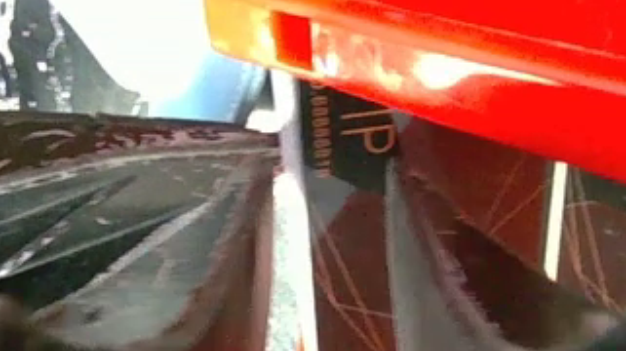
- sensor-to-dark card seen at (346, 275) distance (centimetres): 16
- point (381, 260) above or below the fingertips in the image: below
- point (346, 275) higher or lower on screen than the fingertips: lower
